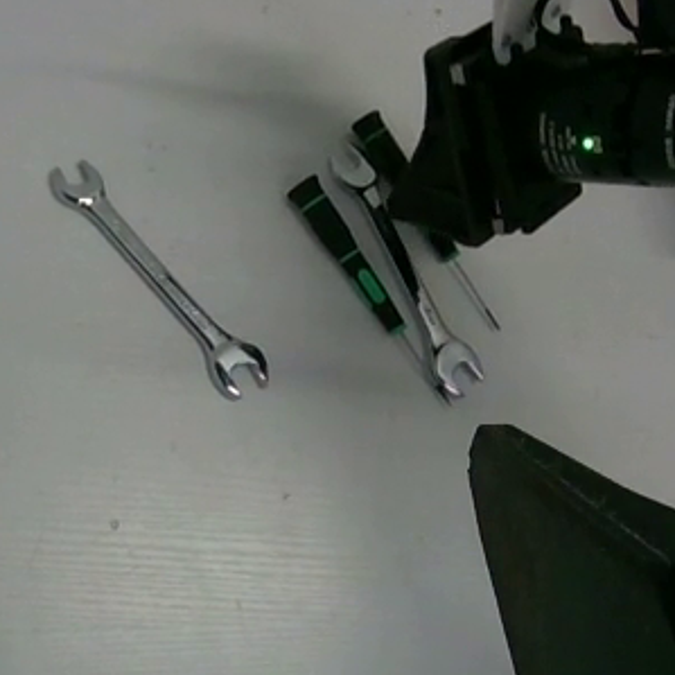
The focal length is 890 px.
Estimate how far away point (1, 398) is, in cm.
38.5
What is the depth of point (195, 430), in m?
0.413
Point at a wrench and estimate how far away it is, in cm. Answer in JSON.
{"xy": [229, 355], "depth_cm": 42.8}
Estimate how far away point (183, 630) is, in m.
0.382
